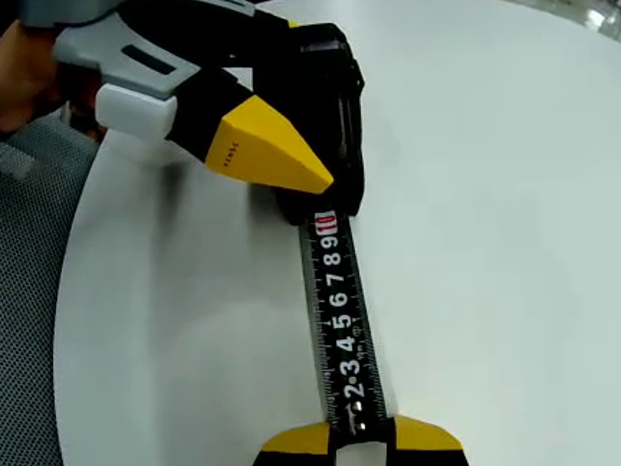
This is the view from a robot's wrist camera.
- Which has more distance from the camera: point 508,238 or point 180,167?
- point 180,167
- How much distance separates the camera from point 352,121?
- roughly 13.1 centimeters
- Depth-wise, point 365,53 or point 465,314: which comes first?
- point 465,314
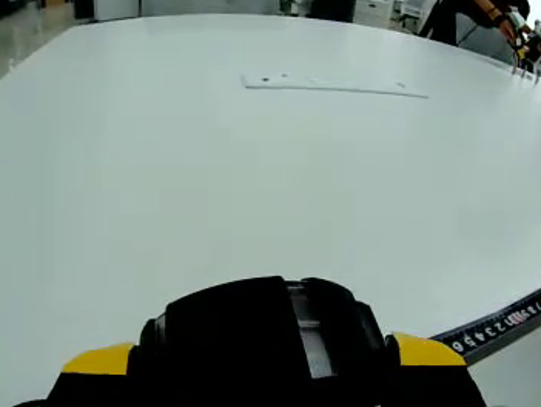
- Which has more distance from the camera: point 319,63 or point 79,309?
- point 319,63
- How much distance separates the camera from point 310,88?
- roughly 42.2 centimeters
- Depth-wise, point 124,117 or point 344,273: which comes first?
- point 344,273
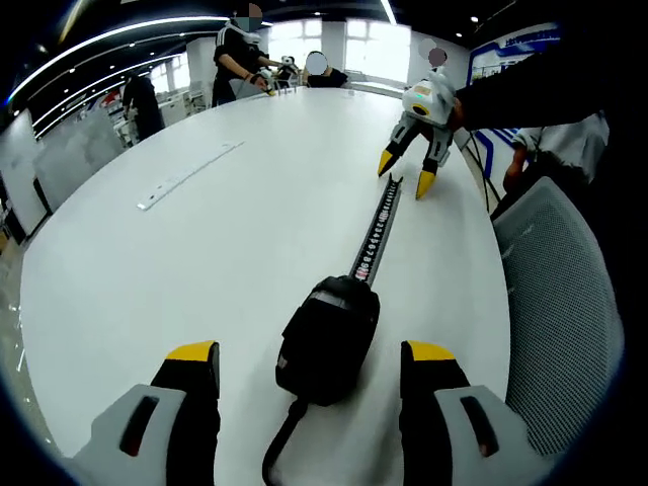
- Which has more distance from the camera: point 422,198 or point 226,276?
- point 422,198
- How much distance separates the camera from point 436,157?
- roughly 29.1 centimeters
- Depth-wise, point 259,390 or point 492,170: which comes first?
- point 259,390
